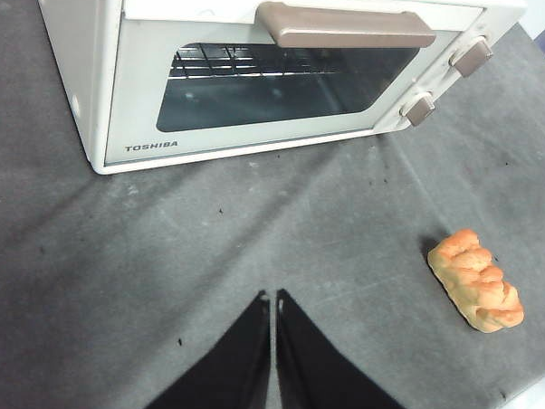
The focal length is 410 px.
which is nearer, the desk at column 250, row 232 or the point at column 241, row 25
The point at column 241, row 25
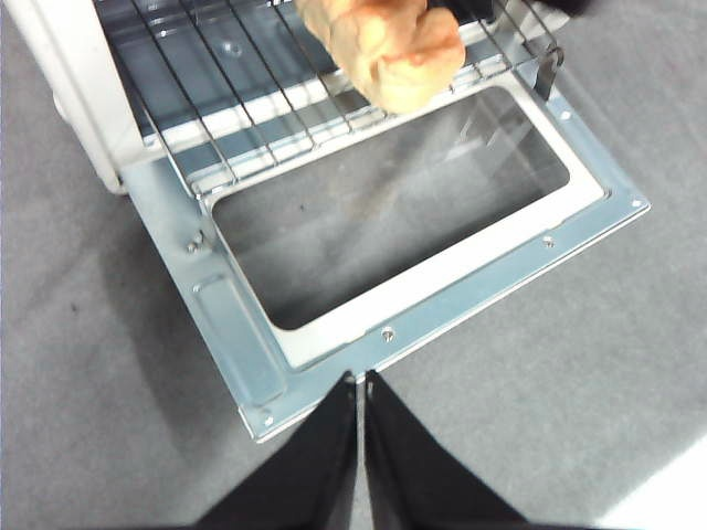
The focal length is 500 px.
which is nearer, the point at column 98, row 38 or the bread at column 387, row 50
The point at column 98, row 38
